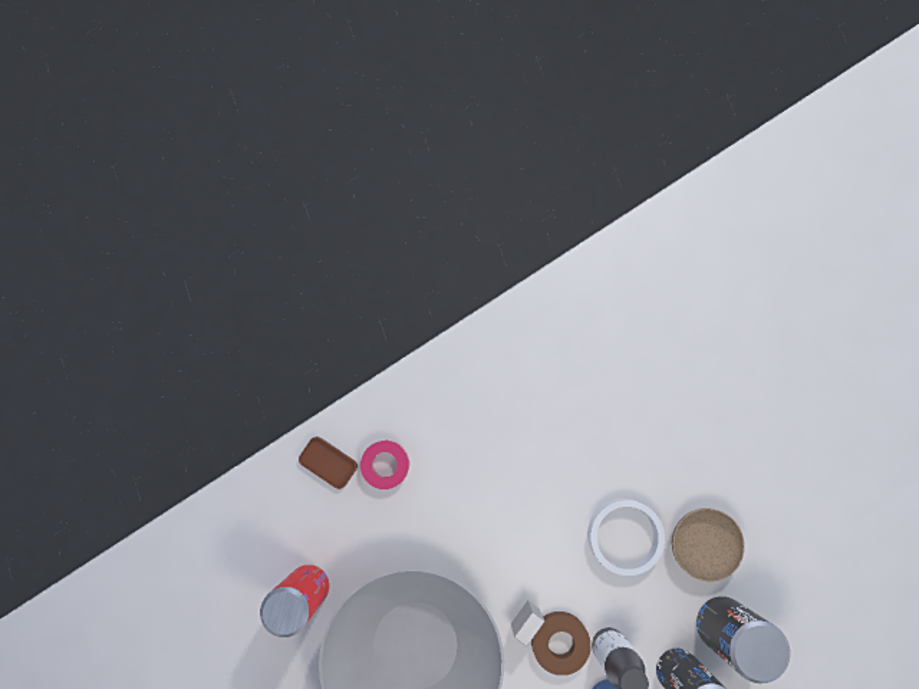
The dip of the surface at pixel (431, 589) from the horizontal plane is 49°.
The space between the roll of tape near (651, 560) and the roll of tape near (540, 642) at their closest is 2.8 in.
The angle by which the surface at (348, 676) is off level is 51°.
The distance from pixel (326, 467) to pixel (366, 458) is 2.3 in.
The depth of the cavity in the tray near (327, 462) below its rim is 0.3 in.
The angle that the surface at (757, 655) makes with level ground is 0°.
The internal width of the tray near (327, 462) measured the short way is 1.5 in.
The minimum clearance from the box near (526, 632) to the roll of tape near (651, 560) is 3.7 in.
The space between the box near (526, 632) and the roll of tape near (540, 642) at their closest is 0.3 in.
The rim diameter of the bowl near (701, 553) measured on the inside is 3.3 in.
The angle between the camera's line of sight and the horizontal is 84°.
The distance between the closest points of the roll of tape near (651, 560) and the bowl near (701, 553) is 0.3 in.
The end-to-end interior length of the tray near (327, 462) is 2.6 in.
